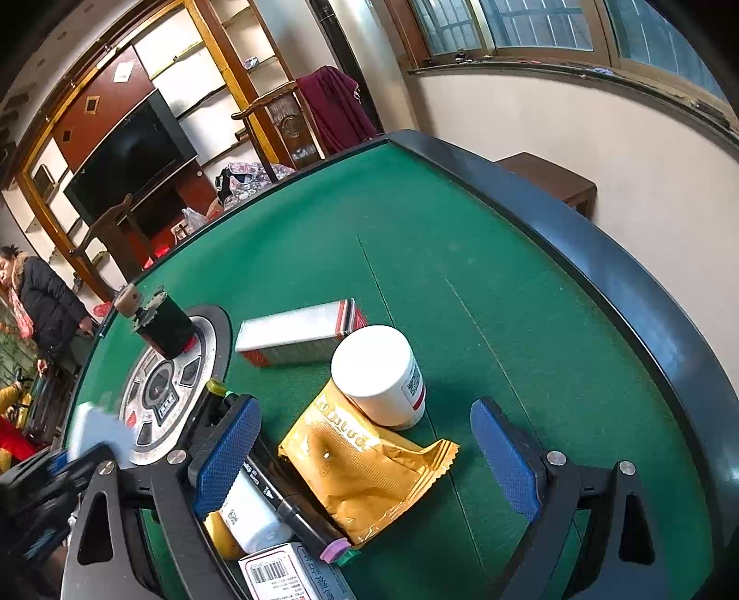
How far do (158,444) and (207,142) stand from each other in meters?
2.23

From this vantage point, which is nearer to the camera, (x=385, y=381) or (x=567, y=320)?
(x=385, y=381)

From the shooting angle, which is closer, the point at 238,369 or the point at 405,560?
the point at 405,560

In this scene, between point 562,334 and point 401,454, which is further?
point 562,334

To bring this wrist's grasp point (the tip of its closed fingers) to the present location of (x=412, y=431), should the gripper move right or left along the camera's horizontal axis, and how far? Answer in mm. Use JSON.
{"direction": "right", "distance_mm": 25}

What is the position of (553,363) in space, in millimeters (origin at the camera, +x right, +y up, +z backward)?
(109, -26, -137)

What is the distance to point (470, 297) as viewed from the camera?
0.619 feet

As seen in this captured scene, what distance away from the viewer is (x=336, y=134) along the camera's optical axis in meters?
0.94

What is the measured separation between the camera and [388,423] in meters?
0.13

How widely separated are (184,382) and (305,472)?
188 millimetres

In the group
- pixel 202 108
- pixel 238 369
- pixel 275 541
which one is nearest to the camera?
pixel 275 541

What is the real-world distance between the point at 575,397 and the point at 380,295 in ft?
0.51

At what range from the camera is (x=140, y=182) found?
1.47 metres

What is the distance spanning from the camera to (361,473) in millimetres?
115

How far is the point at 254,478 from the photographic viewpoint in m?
0.12

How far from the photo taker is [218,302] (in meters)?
0.31

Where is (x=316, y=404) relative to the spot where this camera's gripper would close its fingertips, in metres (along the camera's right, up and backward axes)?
(-0.026, -0.008, -0.012)

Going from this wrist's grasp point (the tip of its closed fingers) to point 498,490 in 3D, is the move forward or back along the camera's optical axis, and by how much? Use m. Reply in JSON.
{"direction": "back", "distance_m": 0.021}

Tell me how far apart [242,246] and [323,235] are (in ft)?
0.51

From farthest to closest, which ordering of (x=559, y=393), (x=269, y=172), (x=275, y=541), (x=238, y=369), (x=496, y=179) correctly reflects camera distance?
1. (x=269, y=172)
2. (x=496, y=179)
3. (x=238, y=369)
4. (x=559, y=393)
5. (x=275, y=541)

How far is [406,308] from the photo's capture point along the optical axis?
0.20 metres

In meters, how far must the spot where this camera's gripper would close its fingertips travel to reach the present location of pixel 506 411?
0.08

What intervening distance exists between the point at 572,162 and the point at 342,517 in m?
1.15

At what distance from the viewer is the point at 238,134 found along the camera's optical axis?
1598 mm

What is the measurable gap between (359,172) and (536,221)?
0.31 metres

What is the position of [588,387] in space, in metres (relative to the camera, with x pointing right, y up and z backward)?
(0.124, -0.038, -0.119)

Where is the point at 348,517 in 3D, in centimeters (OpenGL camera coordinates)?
(-0.8, -9.3, -11.0)
